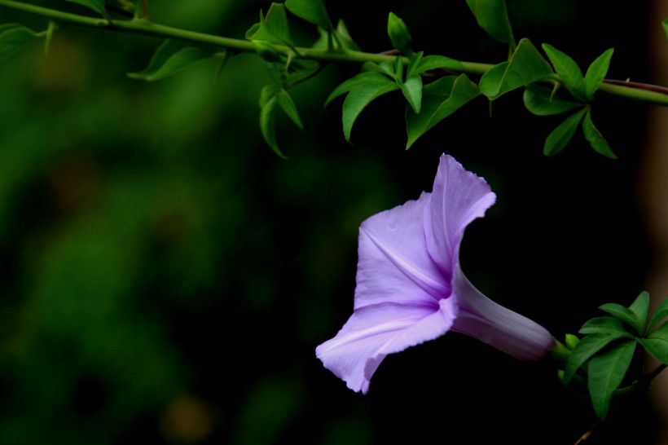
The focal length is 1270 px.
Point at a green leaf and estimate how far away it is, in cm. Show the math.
Location: (170, 60)
Edge pixels: (129, 77), (208, 51)
Size in the image = √((208 − 129)² + (77 − 51)²) = 83 px
Real size ≈ 2.3 cm
Depth = focal length × real size / size in the image = 1270 × 2.3 / 83 = 35.2 cm
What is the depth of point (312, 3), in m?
0.322
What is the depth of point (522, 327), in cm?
32.6
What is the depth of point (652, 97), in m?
0.301
